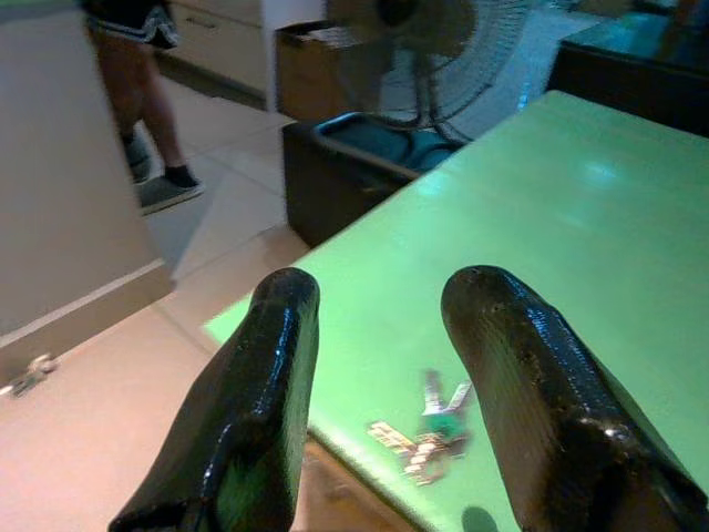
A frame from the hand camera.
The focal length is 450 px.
the spot at (592,396) distance from viewpoint	61 mm.
closer to camera (the pale green tabletop @ (554,211) vs the spot at (53,310))	The pale green tabletop @ (554,211).
the green tag @ (444,425) depth from viewpoint	242 mm.
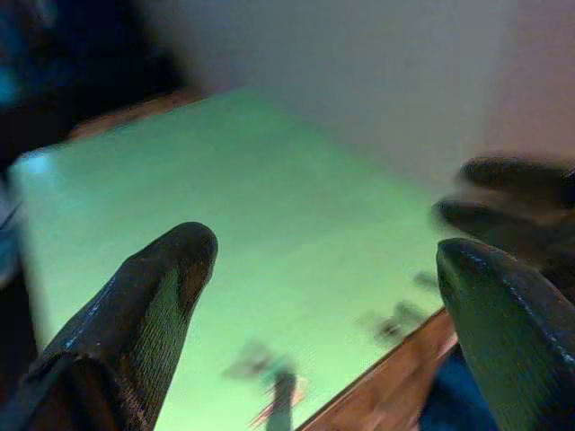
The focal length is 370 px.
the keys @ (395,321) distance from viewpoint	354 mm.
closer to camera (the spot at (250,220) vs the spot at (39,102))	The spot at (250,220).
the spot at (278,285) depth from viewpoint	389 mm.
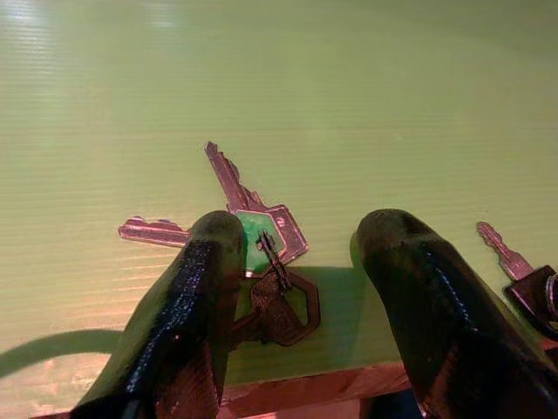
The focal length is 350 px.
the keys @ (253,235) distance from viewpoint	119 mm.
closer to camera (the spot at (282,328) vs the spot at (87,74))	The spot at (282,328).
the spot at (53,214) depth from viewpoint	116 mm.
